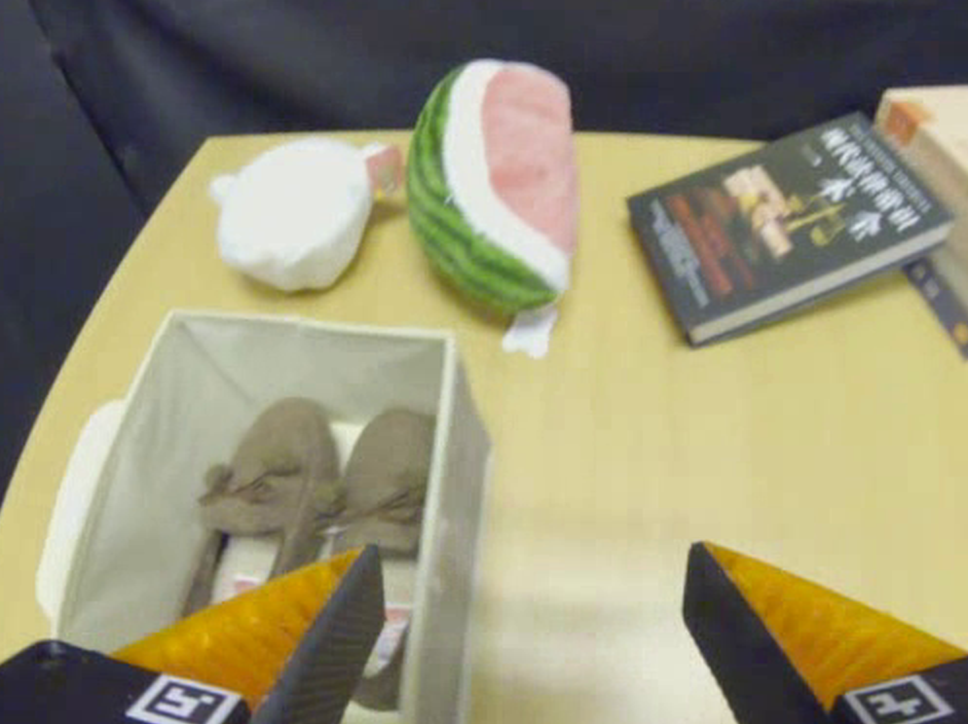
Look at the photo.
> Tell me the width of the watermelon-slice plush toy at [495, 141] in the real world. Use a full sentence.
The real width of the watermelon-slice plush toy at [495, 141] is roughly 138 mm.
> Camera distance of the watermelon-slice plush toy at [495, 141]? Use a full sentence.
The depth at the watermelon-slice plush toy at [495, 141] is 506 mm.
